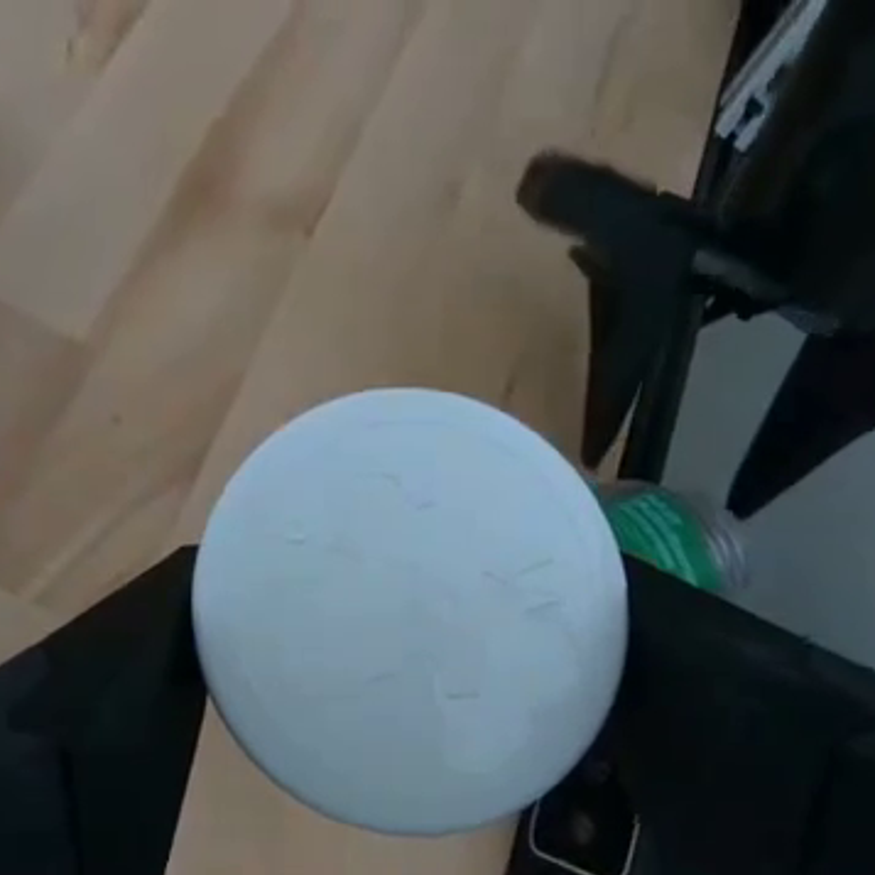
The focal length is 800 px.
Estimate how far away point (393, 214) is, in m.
0.309
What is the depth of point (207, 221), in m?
0.281
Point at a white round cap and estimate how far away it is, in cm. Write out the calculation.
Pixel: (412, 601)
Edges: (410, 390), (410, 832)
Size in pixels = 832 − 390 = 442 px
Real size ≈ 4.9 cm
Depth = focal length × real size ÷ size in pixels = 800 × 4.9 ÷ 442 = 8.9 cm
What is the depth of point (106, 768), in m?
0.065
